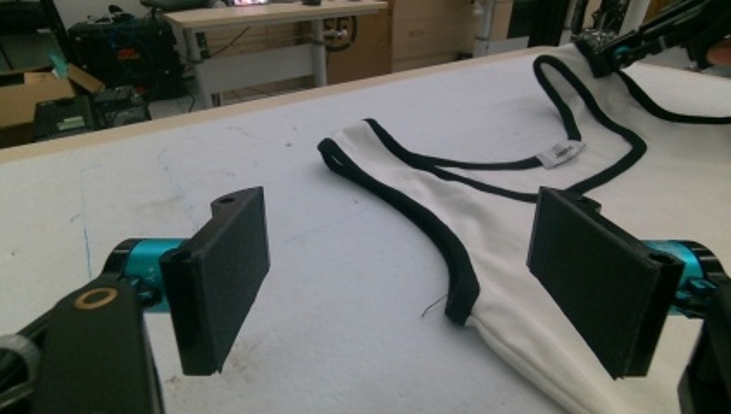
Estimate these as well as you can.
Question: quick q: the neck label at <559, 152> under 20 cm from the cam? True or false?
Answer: False.

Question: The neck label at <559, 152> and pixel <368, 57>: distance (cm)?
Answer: ~200.0 cm.

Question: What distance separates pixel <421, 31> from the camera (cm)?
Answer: ~223.9 cm.

